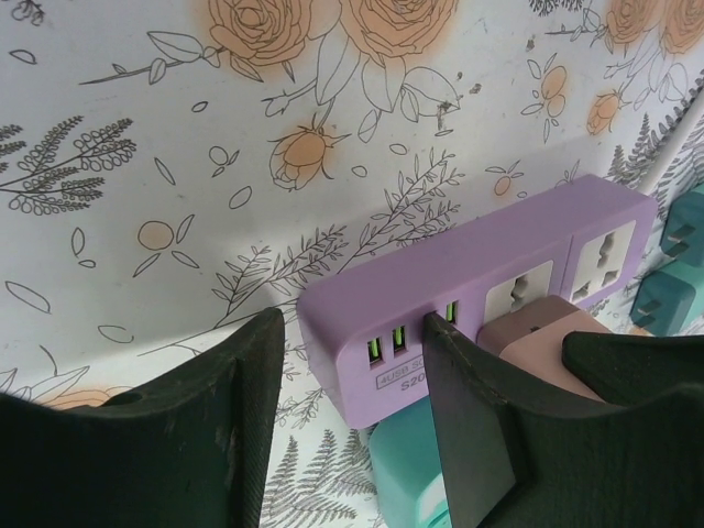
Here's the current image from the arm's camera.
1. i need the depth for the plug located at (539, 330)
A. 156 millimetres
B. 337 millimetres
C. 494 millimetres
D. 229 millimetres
A
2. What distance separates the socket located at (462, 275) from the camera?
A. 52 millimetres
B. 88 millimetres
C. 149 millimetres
C
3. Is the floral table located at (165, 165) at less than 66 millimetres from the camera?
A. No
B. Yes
A
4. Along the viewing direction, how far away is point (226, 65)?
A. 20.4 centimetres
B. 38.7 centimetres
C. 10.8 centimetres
C
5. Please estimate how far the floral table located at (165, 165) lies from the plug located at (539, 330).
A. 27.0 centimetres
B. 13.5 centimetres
B
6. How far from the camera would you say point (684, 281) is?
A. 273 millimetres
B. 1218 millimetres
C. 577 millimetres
A
